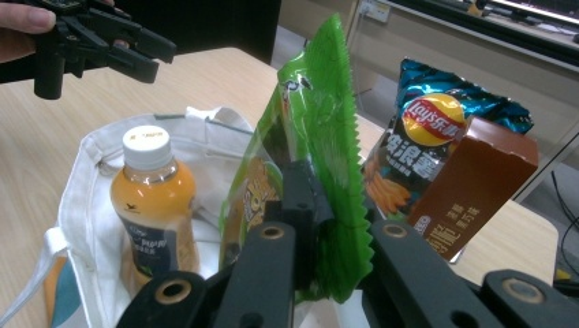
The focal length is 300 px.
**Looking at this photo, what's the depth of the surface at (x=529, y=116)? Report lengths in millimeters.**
246

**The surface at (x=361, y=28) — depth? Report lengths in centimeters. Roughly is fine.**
166

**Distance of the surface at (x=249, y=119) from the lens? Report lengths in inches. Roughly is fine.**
22

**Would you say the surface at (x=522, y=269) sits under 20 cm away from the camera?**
nope

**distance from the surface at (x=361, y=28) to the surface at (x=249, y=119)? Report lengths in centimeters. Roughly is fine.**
139

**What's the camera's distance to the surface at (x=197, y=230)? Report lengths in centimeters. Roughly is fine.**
34

